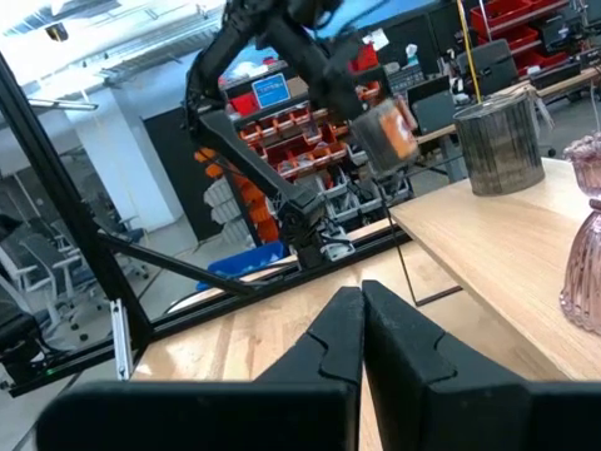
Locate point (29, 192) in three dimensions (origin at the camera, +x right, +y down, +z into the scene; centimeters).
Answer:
(-292.0, -35.7, 445.3)

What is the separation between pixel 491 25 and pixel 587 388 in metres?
4.48

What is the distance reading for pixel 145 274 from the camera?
146.77 inches

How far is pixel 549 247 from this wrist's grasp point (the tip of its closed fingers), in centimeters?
24.8

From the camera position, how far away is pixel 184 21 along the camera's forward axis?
4598 millimetres

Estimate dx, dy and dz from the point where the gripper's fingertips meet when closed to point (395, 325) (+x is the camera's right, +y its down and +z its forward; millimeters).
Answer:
(2, 0, -33)

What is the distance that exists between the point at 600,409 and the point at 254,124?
2.48m

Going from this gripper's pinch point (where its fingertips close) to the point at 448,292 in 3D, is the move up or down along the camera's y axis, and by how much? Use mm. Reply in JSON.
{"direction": "down", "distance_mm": 76}

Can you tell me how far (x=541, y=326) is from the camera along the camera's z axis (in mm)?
219

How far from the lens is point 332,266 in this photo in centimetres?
78.9

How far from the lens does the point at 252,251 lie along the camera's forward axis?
270.7 cm

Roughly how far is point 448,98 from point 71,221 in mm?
2091

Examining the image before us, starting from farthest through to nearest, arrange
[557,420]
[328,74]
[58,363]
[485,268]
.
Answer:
[58,363] → [328,74] → [485,268] → [557,420]

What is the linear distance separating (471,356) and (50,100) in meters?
5.47

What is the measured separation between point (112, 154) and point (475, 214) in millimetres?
5149

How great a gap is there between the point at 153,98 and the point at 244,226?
2.75 metres

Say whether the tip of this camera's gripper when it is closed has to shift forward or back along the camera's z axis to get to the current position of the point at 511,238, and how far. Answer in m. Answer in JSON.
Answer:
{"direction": "forward", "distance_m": 0.217}

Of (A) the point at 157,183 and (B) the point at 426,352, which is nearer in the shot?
(B) the point at 426,352

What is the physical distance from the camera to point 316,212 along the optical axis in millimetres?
771

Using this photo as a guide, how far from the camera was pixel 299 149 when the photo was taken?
2496mm

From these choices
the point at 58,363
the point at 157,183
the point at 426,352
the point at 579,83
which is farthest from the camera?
the point at 157,183

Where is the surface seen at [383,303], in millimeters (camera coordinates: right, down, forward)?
(18, 17, 86)

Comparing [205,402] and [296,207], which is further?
[296,207]

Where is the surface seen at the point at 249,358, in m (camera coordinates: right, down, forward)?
(-0.075, 0.199, 0.602)

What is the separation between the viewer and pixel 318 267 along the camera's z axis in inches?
31.22

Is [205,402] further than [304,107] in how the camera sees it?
No

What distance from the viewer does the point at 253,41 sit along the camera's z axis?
2.199 ft
